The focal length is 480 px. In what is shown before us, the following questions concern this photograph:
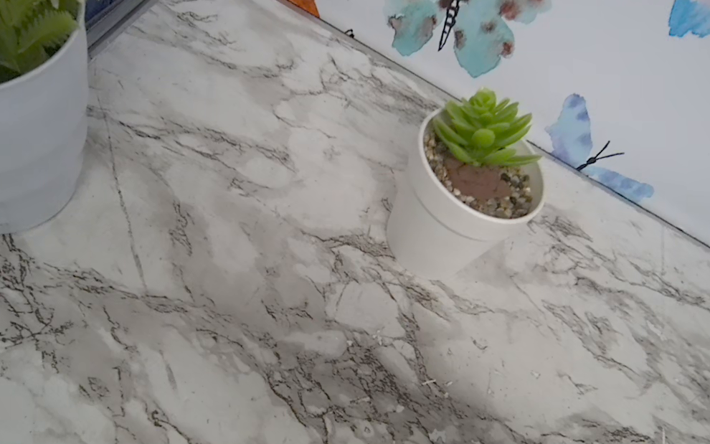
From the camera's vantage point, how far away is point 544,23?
0.476 m

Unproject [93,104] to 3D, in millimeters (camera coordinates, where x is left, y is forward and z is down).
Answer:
(191, 358, -78)

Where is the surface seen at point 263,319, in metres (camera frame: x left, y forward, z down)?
(0.061, 0.309, 0.061)

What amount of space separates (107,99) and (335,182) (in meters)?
0.179

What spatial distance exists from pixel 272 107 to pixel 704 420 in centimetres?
42.4

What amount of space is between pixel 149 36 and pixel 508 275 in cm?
34.7

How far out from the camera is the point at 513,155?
32.1cm

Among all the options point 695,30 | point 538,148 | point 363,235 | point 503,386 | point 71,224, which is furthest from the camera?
point 538,148

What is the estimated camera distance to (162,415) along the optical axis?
0.256 m

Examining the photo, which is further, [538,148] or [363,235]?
[538,148]

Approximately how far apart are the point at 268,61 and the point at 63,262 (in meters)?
0.243

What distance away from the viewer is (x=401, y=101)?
1.565 ft

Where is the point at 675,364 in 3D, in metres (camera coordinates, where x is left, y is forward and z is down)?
(-0.268, 0.408, 0.114)

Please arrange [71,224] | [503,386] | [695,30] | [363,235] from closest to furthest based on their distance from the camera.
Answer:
1. [71,224]
2. [503,386]
3. [363,235]
4. [695,30]

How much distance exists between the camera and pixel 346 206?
385 mm

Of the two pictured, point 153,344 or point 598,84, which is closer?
point 153,344

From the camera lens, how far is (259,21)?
1.546 ft

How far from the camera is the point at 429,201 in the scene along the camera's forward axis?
31.4cm

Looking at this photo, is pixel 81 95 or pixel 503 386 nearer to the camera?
pixel 81 95

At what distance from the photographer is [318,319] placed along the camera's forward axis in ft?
1.057

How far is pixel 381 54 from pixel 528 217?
0.929 feet

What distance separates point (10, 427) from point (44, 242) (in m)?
0.107

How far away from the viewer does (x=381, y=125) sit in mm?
450
